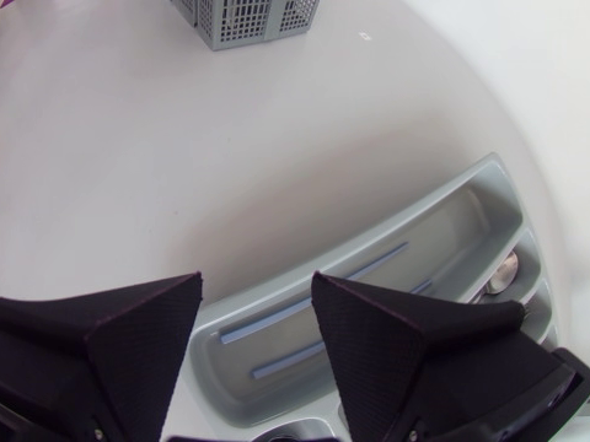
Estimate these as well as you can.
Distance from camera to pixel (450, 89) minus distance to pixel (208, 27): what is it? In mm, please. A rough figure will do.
roughly 129 millimetres
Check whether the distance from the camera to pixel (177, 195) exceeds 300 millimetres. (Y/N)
N
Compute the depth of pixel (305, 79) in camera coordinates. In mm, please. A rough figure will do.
roughly 283 millimetres
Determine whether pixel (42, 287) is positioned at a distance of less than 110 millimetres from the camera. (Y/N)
N
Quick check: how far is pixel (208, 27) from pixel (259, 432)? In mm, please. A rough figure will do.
roughly 366 millimetres
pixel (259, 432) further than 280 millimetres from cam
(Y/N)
N
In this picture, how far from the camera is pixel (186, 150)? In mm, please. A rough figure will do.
roughly 221 millimetres
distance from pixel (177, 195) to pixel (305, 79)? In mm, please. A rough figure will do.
roughly 190 millimetres
